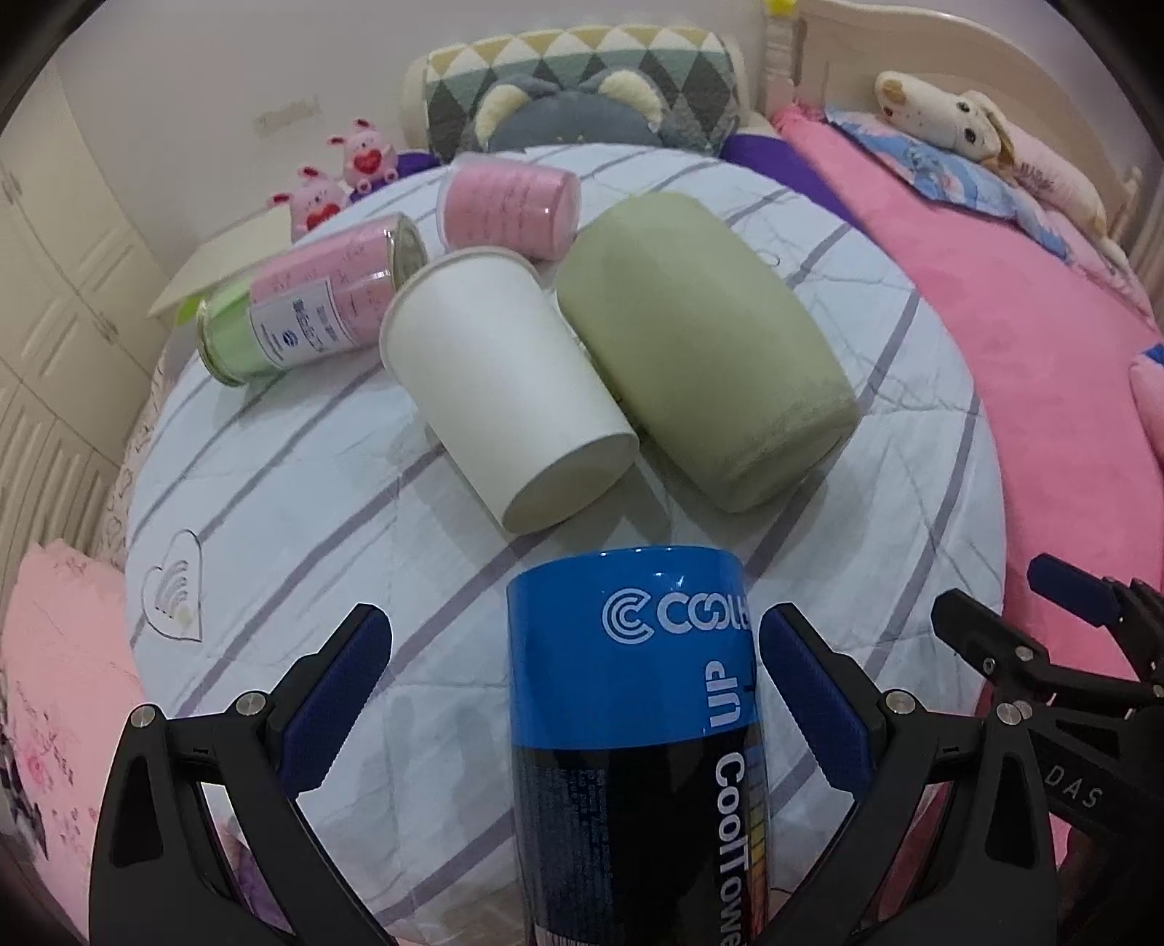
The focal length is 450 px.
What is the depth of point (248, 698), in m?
0.063
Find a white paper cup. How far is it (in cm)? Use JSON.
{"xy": [491, 366], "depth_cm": 13.3}
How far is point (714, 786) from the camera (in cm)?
7.2
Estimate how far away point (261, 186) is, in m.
0.965
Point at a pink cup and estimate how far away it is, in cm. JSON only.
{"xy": [523, 208], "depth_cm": 20.6}
